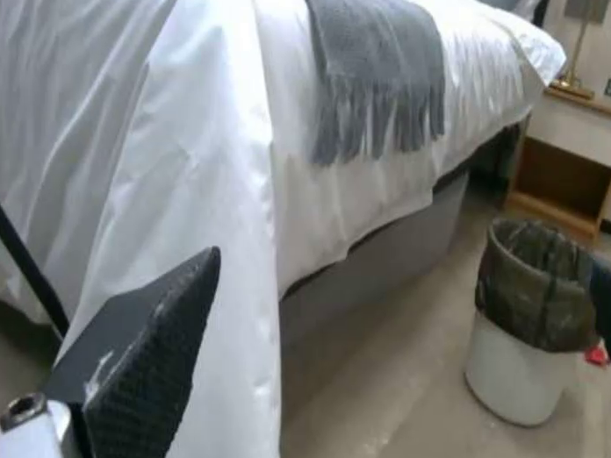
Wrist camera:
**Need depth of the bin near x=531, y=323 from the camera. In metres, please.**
0.730m from the camera.

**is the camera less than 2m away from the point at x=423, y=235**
yep

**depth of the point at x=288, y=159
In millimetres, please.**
498mm from the camera.

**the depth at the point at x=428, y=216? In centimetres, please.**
That's 117.7cm.

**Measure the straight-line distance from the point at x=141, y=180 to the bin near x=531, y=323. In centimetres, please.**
My estimate is 65.9cm.

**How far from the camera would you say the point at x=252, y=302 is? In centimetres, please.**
Somewhere near 38.6cm.

